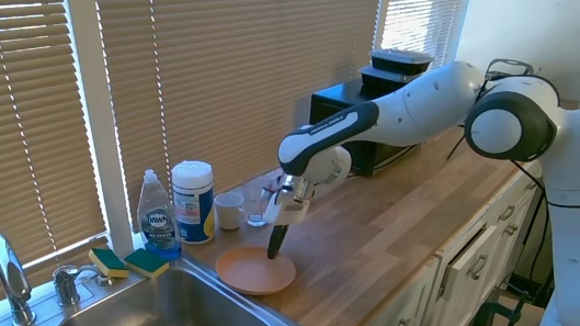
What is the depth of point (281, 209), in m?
1.04
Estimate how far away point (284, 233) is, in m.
1.14
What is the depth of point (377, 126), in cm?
83.1
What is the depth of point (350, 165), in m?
1.00
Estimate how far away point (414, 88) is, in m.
0.79
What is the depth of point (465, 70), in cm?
73.4
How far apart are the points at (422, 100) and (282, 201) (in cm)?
38.0
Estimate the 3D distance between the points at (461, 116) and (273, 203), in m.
0.43
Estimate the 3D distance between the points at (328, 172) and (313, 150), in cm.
9.2
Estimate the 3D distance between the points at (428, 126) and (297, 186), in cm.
35.2
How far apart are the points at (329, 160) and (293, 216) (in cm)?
21.0
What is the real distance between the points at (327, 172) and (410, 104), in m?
0.24
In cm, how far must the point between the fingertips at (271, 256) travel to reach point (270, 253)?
1.2
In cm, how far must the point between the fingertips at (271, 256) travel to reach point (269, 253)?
1.2
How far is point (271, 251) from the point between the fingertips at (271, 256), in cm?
1.6
